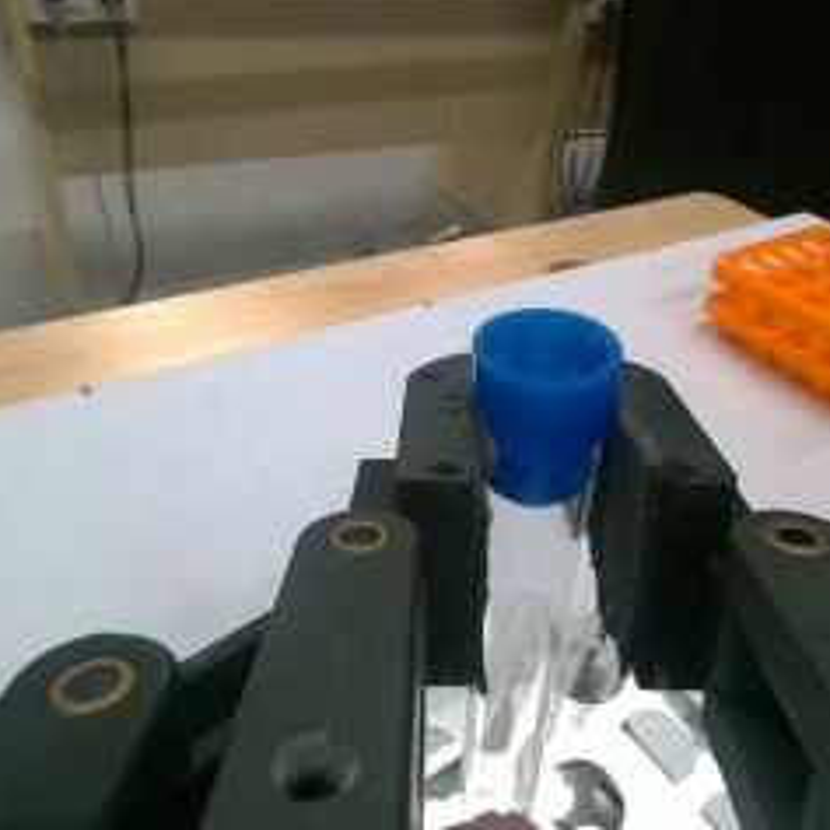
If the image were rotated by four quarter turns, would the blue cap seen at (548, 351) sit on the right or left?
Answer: right
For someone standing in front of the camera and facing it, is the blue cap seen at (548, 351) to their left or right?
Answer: left
